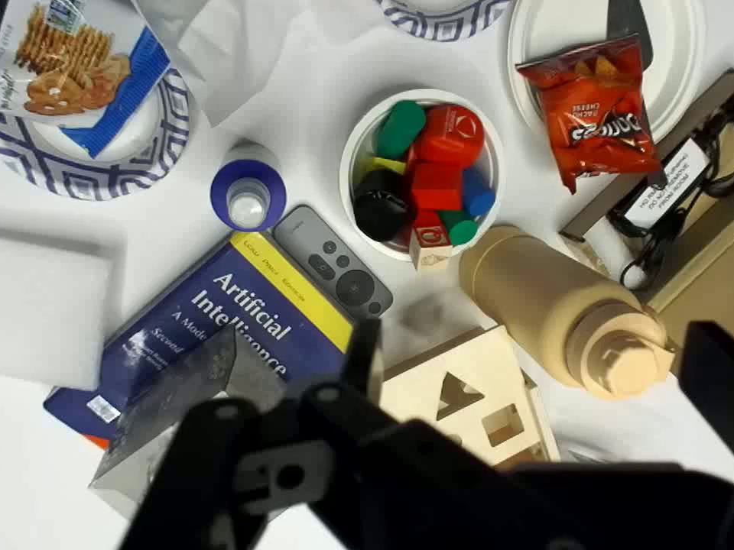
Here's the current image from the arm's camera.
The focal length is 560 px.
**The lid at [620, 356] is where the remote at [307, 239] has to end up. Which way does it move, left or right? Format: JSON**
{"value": "right"}

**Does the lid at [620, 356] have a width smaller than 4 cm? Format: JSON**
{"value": false}

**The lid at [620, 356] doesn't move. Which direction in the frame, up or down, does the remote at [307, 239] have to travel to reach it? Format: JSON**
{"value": "down"}

